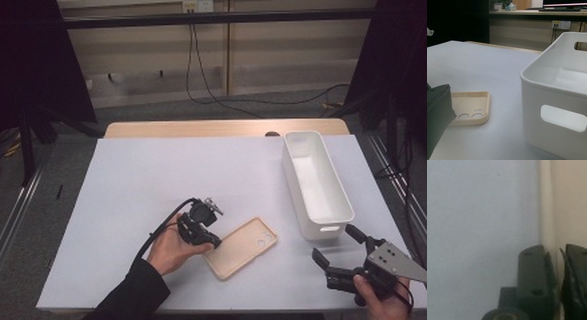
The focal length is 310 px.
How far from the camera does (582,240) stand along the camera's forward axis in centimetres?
11.3

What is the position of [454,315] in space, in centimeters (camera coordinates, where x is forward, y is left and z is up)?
(10.7, 1.8, -2.6)

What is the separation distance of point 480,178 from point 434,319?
0.177ft

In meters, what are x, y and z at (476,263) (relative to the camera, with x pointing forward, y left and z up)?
(0.111, 0.011, -0.008)

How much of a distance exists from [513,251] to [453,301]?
0.091 feet

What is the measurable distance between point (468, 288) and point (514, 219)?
0.030 meters

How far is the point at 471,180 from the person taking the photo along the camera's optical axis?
11.7 cm

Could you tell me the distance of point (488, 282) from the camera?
111 mm

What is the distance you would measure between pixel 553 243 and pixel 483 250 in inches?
1.03

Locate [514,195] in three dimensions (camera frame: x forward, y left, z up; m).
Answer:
(0.116, -0.003, 0.017)

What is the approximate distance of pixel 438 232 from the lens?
112 mm

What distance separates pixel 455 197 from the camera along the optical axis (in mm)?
115

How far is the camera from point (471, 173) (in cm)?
11.7

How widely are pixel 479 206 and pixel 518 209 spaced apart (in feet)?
0.049

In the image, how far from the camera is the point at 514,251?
0.112m

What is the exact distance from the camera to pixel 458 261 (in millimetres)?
111

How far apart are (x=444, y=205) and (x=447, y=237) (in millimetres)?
12

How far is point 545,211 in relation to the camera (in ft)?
0.343
